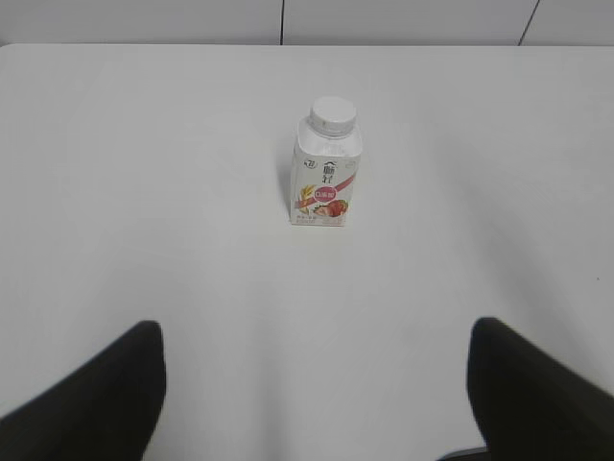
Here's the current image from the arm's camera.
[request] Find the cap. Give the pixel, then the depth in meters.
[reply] 334,116, 0.393 m
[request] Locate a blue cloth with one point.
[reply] not in this picture
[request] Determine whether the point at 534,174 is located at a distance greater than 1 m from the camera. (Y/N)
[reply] N
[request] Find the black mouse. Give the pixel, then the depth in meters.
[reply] can't see any black mouse
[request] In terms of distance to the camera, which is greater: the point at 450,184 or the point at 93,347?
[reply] the point at 450,184
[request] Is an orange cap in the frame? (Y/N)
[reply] N
